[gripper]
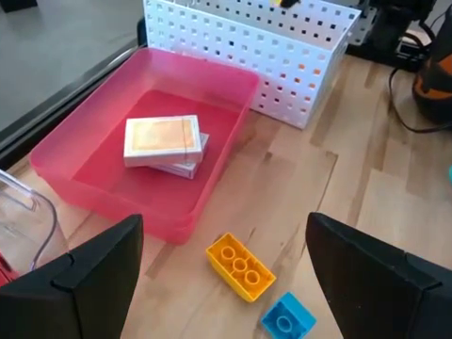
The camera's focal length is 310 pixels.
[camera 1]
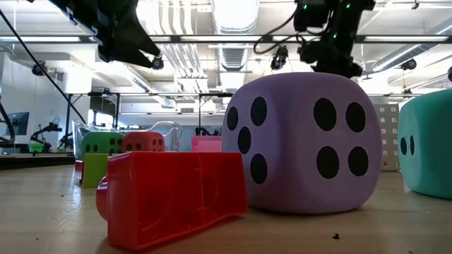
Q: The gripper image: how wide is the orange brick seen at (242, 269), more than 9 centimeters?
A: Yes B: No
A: B
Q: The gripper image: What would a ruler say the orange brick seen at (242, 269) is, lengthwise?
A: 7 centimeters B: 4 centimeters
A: A
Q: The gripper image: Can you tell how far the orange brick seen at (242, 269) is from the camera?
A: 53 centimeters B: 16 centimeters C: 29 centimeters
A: C
